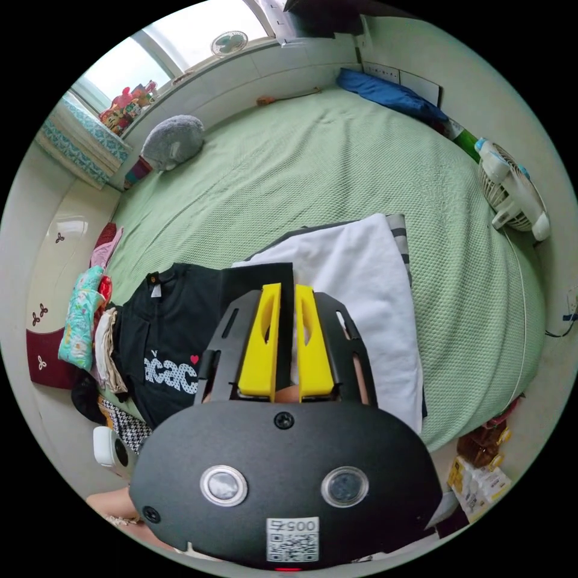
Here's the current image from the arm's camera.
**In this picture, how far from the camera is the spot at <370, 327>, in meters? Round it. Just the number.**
0.15

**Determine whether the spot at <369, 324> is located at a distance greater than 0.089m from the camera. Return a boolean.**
true

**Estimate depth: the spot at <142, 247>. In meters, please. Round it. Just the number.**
0.50

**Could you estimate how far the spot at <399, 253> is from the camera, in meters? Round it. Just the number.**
0.15

